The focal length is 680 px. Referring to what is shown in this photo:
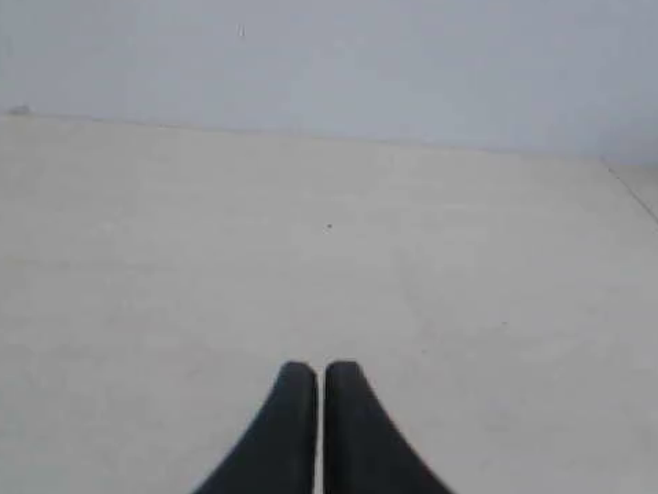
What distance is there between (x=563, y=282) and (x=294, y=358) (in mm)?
214

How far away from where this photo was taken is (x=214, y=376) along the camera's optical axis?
1.224 ft

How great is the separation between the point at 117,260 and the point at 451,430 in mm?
243

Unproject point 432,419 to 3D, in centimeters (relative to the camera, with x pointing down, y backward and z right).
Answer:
(9.1, -36.3, 5.5)

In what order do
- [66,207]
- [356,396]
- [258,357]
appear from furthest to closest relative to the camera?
[66,207] > [258,357] > [356,396]

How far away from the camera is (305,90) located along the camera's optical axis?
0.625 meters

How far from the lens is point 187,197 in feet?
1.759

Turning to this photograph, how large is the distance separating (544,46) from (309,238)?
28.6 centimetres

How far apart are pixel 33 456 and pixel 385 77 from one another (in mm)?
433

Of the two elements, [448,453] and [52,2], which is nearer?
[448,453]

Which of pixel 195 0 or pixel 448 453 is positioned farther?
pixel 195 0

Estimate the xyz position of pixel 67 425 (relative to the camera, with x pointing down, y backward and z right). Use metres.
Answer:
(0.087, -0.336, -0.127)

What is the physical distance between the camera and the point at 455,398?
1.237ft

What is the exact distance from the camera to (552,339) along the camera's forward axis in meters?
0.430

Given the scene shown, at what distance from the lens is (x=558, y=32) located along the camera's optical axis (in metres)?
0.593

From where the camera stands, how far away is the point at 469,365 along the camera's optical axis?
401 millimetres

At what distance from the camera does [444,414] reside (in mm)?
365

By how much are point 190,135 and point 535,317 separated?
1.179 ft

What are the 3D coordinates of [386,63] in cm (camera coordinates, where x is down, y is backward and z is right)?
(-16.6, -61.0, 5.2)

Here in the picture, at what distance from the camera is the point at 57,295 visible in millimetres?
419

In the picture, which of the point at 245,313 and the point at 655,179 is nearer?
the point at 245,313

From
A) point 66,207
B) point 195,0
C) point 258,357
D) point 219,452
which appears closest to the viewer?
point 219,452

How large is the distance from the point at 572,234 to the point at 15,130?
0.487 meters
